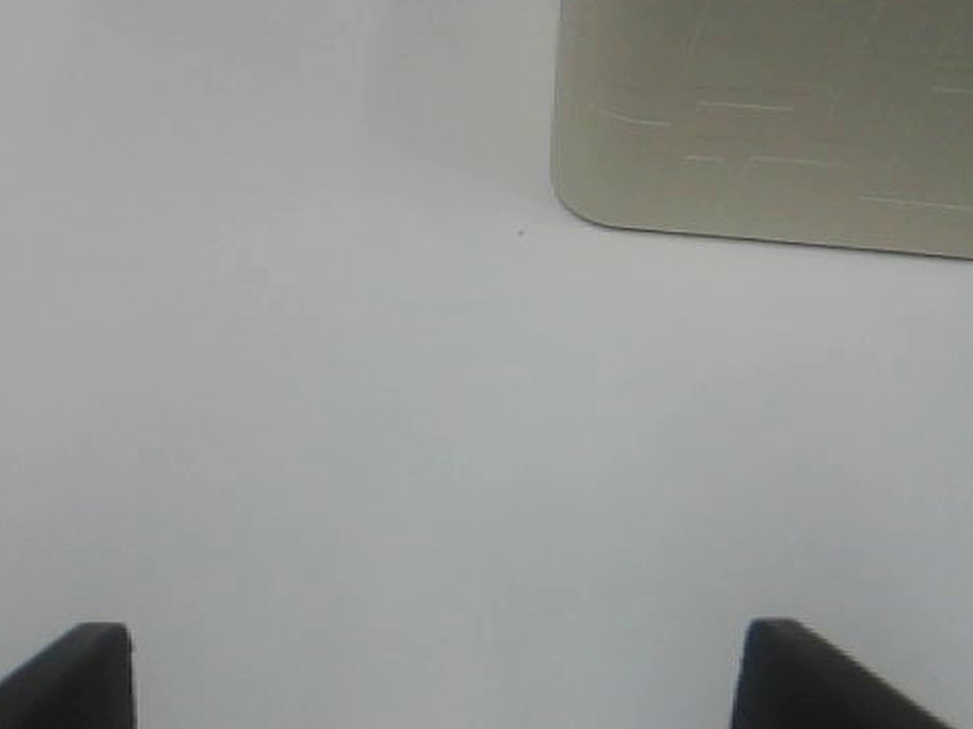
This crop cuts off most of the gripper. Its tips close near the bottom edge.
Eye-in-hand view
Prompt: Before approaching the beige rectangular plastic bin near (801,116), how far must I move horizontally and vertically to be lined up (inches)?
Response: 5.7 right and 1.7 up

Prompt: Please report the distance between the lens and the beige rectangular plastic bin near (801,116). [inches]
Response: 15.4

